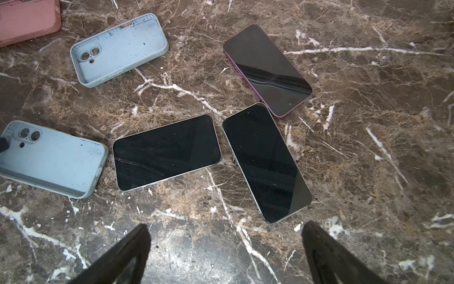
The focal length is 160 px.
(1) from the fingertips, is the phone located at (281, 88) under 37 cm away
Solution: yes
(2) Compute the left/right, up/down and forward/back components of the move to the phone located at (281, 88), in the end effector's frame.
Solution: It's 8.3 cm right, 4.7 cm up and 17.9 cm forward in the gripper's frame.
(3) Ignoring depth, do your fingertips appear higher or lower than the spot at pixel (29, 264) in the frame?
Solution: In the frame, the fingertips appear higher than the spot at pixel (29, 264).
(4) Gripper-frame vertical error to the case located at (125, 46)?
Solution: In the gripper's frame, the vertical correction needed to align with the case located at (125, 46) is 10.0 cm up.
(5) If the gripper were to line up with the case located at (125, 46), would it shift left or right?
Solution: The answer is left.
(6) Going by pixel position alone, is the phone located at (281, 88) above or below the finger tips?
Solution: The phone located at (281, 88) appears above the finger tips in the image.
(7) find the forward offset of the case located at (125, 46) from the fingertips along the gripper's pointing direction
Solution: Looks like 24.2 cm.
